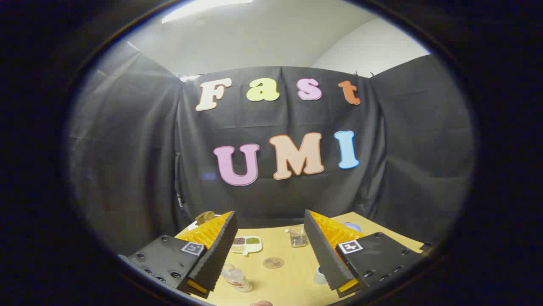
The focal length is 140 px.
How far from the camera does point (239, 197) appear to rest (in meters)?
0.85

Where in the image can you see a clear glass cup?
(298, 236)

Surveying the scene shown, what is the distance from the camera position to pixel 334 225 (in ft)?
0.33

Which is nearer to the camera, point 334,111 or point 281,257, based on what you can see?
point 281,257

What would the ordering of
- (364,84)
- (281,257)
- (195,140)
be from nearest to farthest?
1. (281,257)
2. (195,140)
3. (364,84)

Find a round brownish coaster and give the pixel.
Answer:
(273, 263)

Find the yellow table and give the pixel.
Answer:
[280, 281]

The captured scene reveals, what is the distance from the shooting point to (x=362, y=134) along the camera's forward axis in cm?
93.6

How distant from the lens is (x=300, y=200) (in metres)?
0.88

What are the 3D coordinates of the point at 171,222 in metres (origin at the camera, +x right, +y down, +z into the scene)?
(-0.745, 0.524, 0.669)

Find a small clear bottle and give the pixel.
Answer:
[237, 278]

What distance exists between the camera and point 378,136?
0.95 metres

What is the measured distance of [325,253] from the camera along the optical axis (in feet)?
0.23

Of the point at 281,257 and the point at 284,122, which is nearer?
the point at 281,257

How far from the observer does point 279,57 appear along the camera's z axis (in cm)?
145.9

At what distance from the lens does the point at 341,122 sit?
3.034ft

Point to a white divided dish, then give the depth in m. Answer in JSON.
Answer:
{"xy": [246, 244], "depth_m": 0.521}

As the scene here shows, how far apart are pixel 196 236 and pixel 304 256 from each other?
564mm

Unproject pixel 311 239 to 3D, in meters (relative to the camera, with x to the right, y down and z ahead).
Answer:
(0.035, 0.092, 0.113)

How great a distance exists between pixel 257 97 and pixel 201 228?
976 mm

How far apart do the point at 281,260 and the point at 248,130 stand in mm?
846

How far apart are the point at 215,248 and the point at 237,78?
3.821 ft
